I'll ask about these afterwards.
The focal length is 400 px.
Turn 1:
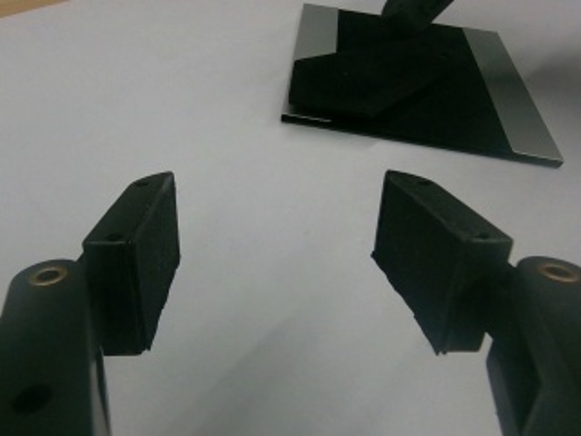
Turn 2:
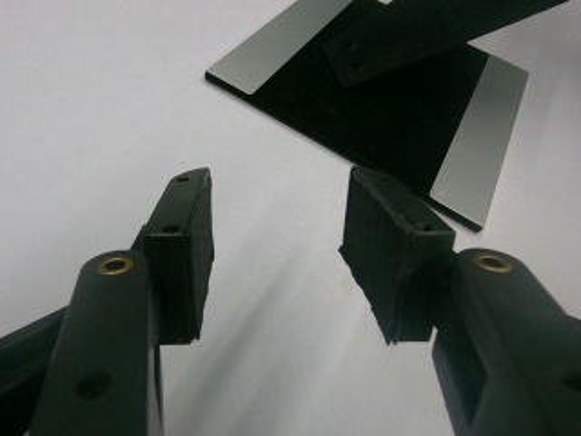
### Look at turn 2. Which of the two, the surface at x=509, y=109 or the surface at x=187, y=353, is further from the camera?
the surface at x=509, y=109

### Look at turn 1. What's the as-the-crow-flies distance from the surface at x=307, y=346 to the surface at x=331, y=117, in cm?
14.2cm

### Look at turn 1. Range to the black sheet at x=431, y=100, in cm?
26.2cm

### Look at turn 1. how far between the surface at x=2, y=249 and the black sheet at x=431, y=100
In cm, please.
25.2cm

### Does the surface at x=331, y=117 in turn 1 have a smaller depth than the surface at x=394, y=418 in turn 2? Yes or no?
no

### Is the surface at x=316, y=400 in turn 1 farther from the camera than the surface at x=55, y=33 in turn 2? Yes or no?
no

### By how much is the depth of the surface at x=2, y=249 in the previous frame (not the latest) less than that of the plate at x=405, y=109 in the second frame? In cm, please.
8.4cm

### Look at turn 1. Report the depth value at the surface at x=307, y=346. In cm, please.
14.5cm

